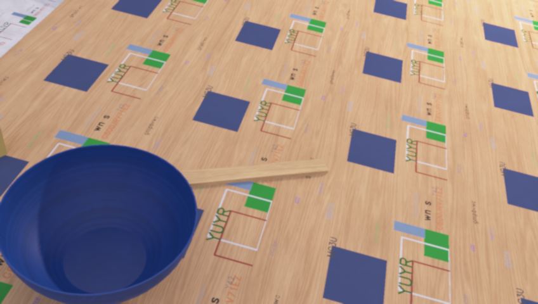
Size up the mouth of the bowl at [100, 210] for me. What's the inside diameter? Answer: 17.5 cm
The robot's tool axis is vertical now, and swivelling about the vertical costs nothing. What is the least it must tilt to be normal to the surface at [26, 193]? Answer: 71°
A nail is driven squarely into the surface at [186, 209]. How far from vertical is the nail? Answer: 68°
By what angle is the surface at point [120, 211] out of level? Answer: 46°
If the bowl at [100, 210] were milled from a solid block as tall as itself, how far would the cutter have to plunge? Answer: 7.7 cm
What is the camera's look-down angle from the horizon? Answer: 43°
